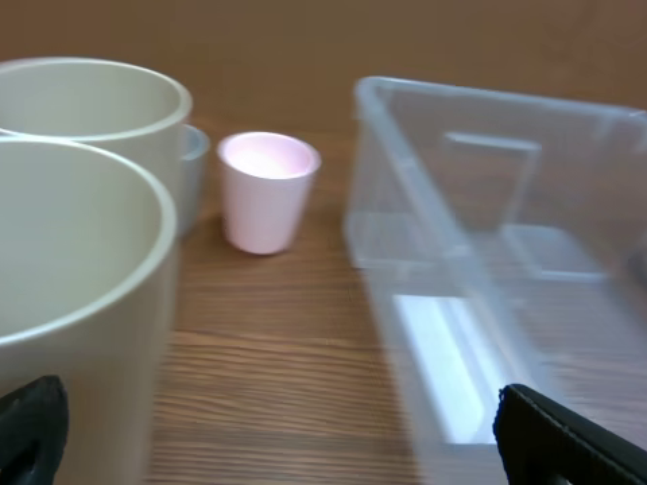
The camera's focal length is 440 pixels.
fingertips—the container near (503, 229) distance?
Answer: 42.7 centimetres, roughly.
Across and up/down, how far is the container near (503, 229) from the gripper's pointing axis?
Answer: Move 22.8 centimetres right and 11.4 centimetres down.
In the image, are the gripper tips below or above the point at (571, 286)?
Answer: In the image, the gripper tips are below the point at (571, 286).
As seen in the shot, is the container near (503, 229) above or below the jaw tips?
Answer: The container near (503, 229) appears above the jaw tips in the shot.
